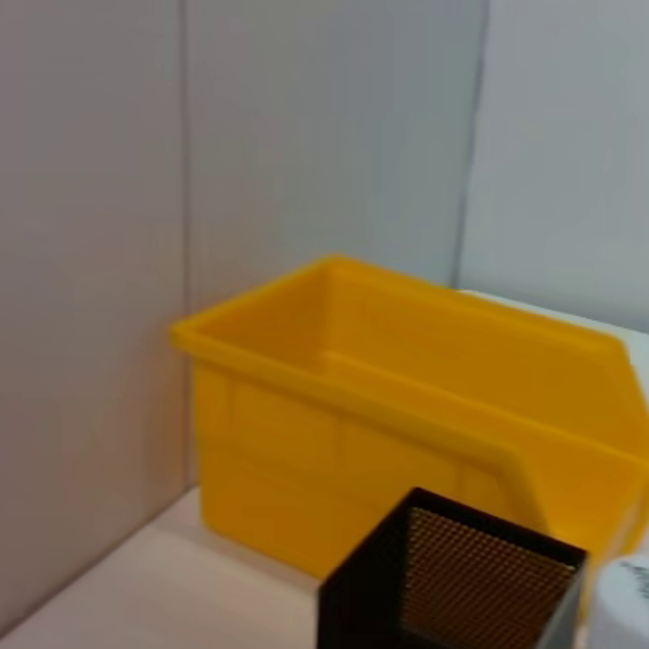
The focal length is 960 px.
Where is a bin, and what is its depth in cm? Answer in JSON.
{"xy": [534, 438], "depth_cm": 52.4}
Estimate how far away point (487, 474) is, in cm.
39.6
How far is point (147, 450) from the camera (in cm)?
49.9
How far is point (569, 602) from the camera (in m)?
0.33
